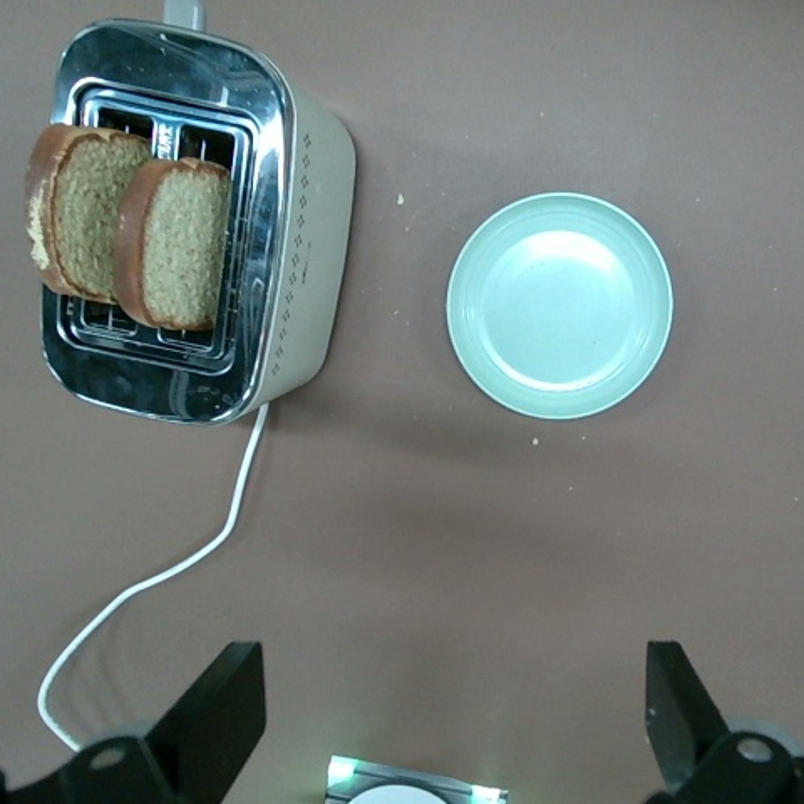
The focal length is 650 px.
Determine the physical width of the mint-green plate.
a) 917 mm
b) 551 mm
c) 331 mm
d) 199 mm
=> d)
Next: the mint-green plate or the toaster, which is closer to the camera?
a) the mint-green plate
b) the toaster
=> b)
